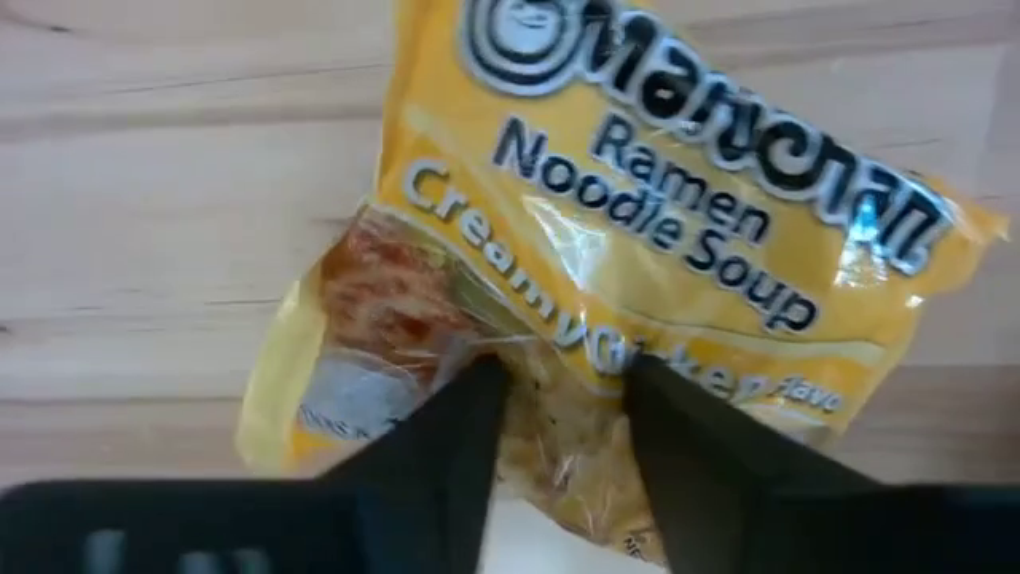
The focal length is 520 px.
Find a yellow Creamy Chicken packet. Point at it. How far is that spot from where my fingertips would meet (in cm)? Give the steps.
Where the fingertips would meet: at (566, 378), depth ~ 10.9 cm
Yellow Creamy Chicken packet: at (639, 239), depth ~ 8.8 cm
Ahead = object depth - fingertip depth = 8.8 - 10.9 = -2.1 cm
Right of the fingertips ~ 1.1 cm
Down from the fingertips ~ -2.7 cm
Straight-line distance = sqrt(ahead**2 + right**2 + down**2) = sqrt((-2.1)**2 + 1.1**2 + (-2.7)**2) = 3.6 cm
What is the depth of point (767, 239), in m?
0.087
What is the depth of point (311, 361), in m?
0.097
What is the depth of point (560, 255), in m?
0.087
